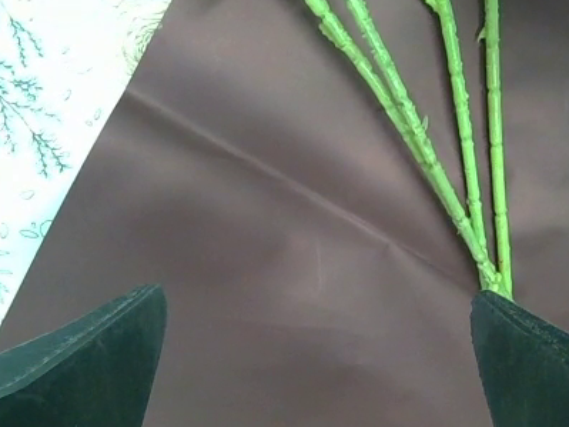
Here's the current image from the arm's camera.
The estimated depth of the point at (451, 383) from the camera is 10.3 in.
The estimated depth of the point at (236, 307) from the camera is 9.5 in.
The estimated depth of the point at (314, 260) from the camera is 9.4 in.
